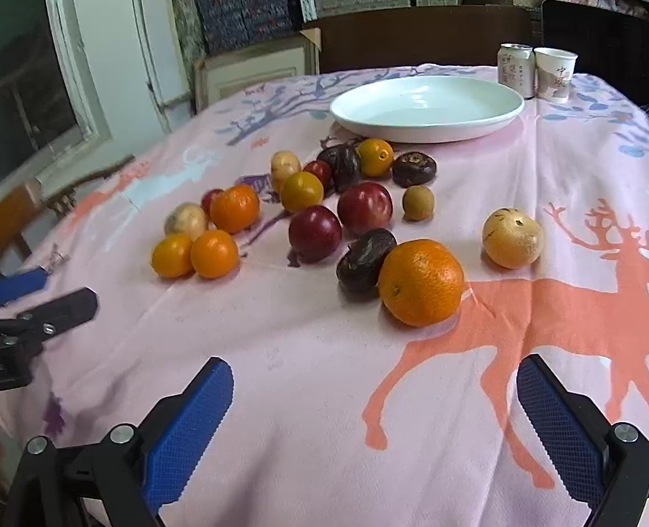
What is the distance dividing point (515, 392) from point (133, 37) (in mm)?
1748

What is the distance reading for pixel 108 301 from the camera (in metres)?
0.273

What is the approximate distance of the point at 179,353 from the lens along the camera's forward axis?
211 millimetres

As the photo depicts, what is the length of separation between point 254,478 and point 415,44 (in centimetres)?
138.2

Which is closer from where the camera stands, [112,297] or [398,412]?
[398,412]

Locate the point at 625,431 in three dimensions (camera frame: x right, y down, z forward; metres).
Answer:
(0.068, 0.041, 0.053)

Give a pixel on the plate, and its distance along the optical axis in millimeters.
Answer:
(427, 107), 459 millimeters

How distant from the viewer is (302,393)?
17.1 cm

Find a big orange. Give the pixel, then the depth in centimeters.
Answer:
(421, 282), 16.9 centimeters

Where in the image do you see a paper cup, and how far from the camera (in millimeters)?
[554, 73], 399 millimeters

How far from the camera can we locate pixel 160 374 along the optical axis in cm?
19.9

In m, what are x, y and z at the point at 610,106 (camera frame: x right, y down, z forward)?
(0.440, -0.254, 0.377)

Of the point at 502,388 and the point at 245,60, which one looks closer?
the point at 502,388

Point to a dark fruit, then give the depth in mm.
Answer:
(365, 256), 201 mm

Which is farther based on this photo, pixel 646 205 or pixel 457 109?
pixel 457 109

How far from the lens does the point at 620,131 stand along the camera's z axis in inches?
11.88

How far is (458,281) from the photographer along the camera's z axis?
0.169 m

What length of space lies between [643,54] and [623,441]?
4.571 ft

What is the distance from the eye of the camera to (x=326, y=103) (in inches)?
21.95

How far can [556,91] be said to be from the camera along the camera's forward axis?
41.9cm

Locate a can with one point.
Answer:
[516,62]

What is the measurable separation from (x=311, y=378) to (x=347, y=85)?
24.29 inches
